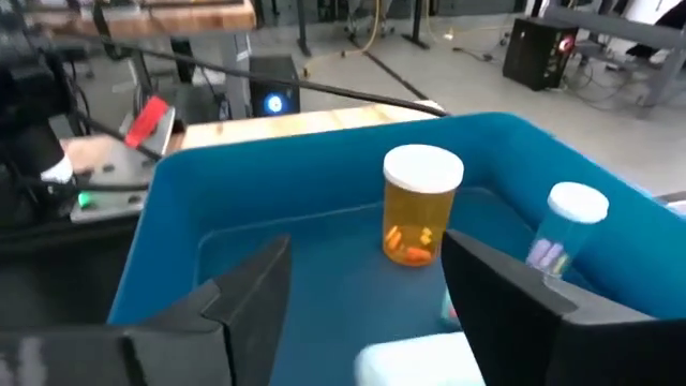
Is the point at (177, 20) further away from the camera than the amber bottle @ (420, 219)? yes
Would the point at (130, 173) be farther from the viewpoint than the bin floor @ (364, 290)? yes
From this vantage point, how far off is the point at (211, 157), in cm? approximately 21.7 cm
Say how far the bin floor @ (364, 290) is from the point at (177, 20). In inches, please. approximately 46.5 in
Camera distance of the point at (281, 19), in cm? approximately 449.6 cm
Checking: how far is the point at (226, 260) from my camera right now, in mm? approximately 229 mm
